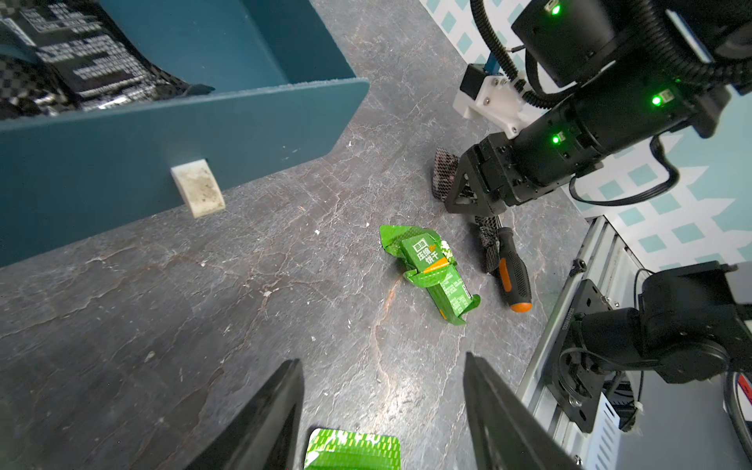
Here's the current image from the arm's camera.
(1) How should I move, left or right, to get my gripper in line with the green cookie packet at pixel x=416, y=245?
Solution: Right.
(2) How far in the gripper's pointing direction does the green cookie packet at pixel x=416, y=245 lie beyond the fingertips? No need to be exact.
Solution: Roughly 0.16 metres.
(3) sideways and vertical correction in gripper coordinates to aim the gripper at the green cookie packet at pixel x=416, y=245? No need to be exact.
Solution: 0.04 metres to the right / 0.04 metres down.
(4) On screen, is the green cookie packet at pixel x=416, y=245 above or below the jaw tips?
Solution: Above.
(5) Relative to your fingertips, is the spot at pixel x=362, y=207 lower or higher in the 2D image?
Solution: Higher.
